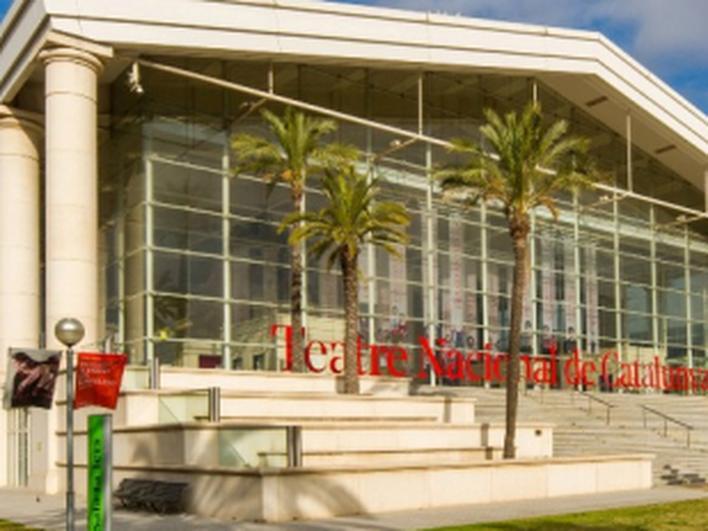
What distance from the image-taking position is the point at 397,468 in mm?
21503

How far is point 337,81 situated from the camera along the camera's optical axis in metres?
38.0

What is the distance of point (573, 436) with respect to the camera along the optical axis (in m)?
32.5

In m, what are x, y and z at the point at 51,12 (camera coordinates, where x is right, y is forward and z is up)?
(-7.99, 30.47, 6.72)

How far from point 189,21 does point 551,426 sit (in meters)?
15.4

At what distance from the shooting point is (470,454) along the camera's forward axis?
2685 centimetres

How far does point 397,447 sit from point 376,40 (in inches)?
625

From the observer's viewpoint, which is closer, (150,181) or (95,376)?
(95,376)

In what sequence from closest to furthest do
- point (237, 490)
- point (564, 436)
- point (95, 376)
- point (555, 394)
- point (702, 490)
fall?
point (95, 376) → point (237, 490) → point (702, 490) → point (564, 436) → point (555, 394)

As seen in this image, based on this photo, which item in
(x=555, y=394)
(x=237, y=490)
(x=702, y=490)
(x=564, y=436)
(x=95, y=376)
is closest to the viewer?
(x=95, y=376)

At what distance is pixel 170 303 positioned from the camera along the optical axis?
1352 inches

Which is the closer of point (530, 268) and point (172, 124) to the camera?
point (172, 124)

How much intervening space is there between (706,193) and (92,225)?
1101 inches

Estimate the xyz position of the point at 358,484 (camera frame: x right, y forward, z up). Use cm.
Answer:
(9, 2081, -405)

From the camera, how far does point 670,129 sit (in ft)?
149

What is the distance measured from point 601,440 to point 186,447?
14.5 m

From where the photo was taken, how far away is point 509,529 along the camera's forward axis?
57.6 feet

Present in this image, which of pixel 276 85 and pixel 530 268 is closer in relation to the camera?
pixel 276 85

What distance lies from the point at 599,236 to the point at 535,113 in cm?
2033

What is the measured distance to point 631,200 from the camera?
48.3m

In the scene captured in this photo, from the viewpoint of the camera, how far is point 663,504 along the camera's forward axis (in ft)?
72.0

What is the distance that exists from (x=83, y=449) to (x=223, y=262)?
9.88 metres

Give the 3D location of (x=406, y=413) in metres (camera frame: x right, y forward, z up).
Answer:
(1.40, 29.55, -3.90)
